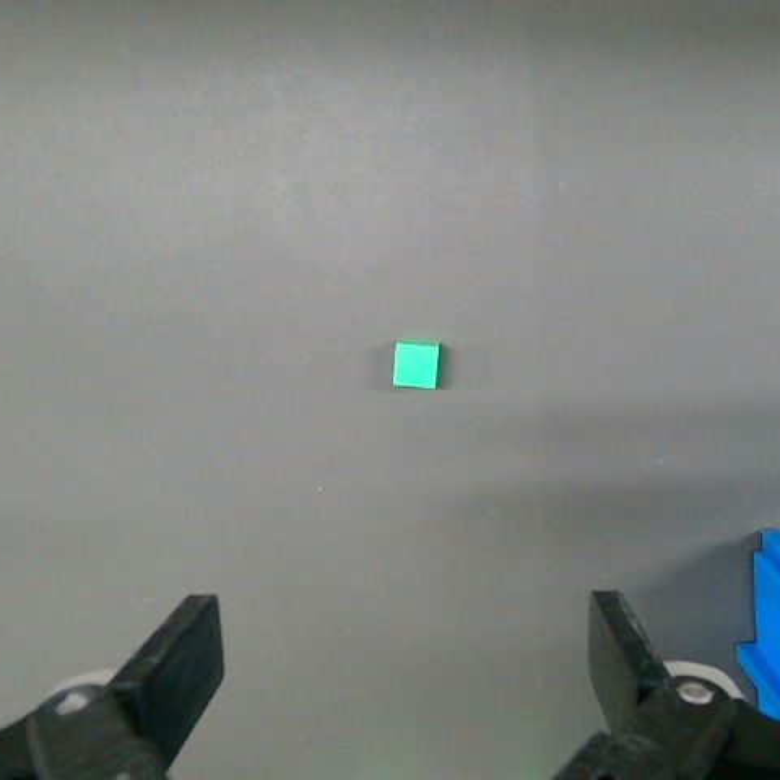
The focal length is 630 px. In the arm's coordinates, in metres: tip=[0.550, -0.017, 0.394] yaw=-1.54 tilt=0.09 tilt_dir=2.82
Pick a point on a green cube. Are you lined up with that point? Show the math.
Green cube: at (418, 358)
Where the gripper would land: (450, 388)
Error right in the image ≈ -0.026 m
Error up in the image ≈ 0.030 m
Image right, in the arm's axes = (cos(yaw), sin(yaw)) = (cos(-1.54), sin(-1.54)) = (0.031, -1.000)
Image up, in the arm's axes = (-sin(yaw), cos(yaw)) = (1.000, 0.031)
Move = error right × image right + error up × image up = -0.026 × (0.031, -1.000) + 0.030 × (1.000, 0.031) = (0.029, 0.027) m
Goal = tip + move = (0.550, -0.017) + (0.029, 0.027) = (0.579, 0.010) m
Distance to move = √(0.029² + 0.027²) = 0.040 m
Lined up (within 0.02 m)? 0.040 ≥ 0.02, so no
